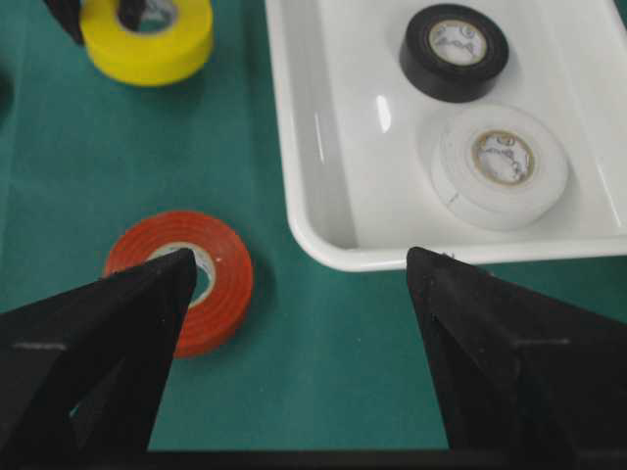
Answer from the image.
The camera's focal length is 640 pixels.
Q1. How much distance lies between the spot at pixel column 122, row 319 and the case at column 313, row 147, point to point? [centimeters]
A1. 27.5

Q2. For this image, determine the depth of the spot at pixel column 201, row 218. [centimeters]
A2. 33.4

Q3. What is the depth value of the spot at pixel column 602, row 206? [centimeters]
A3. 38.4

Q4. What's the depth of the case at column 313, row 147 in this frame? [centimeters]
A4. 37.4

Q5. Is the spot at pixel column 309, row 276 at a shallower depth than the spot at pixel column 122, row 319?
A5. No

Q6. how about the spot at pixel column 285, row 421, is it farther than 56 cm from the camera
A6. No

